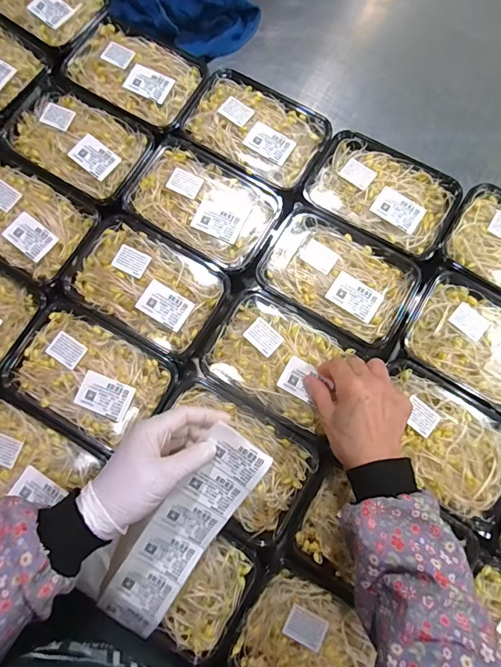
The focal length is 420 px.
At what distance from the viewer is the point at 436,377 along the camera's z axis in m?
0.474

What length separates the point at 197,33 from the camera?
630mm

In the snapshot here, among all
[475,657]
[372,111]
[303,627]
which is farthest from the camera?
[372,111]

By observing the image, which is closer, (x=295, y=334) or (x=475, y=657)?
(x=475, y=657)

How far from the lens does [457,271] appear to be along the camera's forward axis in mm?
510

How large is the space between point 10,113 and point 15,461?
44.9cm

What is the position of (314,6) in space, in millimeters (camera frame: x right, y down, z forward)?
(105, -534, 658)

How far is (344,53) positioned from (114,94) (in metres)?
0.365

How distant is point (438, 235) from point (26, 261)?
0.511m

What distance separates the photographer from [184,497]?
0.405 metres

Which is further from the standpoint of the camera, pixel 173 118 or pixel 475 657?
pixel 173 118

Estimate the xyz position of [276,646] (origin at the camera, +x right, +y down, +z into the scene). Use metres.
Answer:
(0.027, 0.320, 0.440)

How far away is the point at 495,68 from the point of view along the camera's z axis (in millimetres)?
619

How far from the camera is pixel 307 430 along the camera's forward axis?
475 mm

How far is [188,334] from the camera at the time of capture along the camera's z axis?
1.633 feet

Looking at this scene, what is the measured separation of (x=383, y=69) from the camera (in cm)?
63.6

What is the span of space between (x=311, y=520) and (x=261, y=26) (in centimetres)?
71.5

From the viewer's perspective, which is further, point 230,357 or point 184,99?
point 184,99

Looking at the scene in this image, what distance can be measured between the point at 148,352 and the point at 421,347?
321 millimetres

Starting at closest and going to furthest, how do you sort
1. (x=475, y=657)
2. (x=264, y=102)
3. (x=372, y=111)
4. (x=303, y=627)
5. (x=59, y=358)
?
(x=475, y=657) < (x=303, y=627) < (x=59, y=358) < (x=264, y=102) < (x=372, y=111)

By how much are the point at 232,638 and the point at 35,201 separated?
547 millimetres

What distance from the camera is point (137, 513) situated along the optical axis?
1.098 feet

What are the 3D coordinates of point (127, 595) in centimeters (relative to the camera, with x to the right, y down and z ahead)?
(-12.1, 25.7, 42.3)
